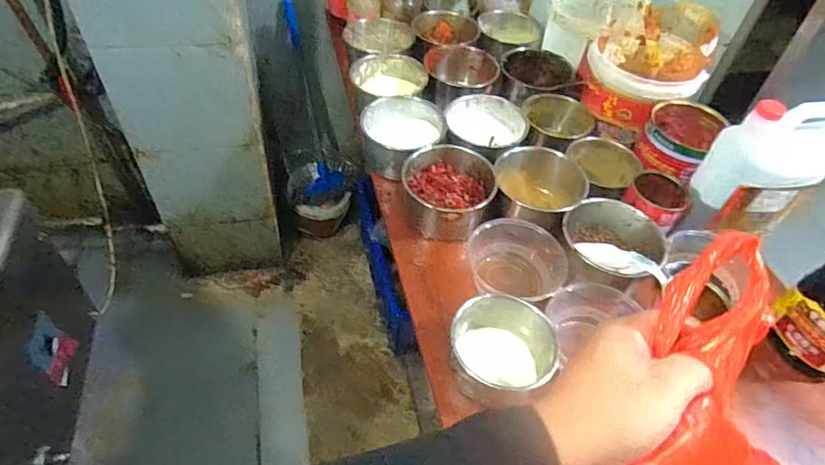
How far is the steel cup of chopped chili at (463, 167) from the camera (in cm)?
97.8
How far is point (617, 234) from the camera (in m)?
0.837
